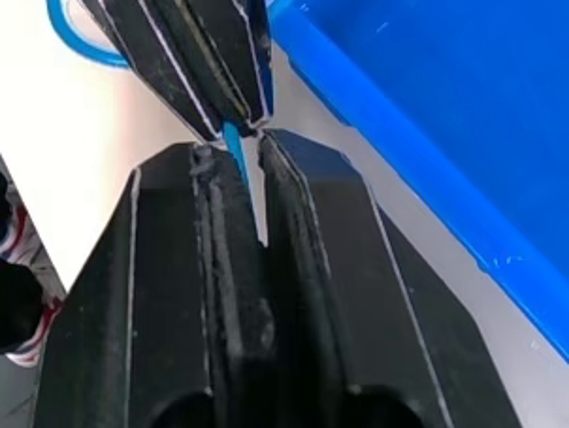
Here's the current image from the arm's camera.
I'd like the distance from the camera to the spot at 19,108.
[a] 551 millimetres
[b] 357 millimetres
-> b
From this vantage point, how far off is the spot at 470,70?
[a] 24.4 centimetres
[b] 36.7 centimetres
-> a
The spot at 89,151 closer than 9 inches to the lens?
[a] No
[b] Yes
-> a
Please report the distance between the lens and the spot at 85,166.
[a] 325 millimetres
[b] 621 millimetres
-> a
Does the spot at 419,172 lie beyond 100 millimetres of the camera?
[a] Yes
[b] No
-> a
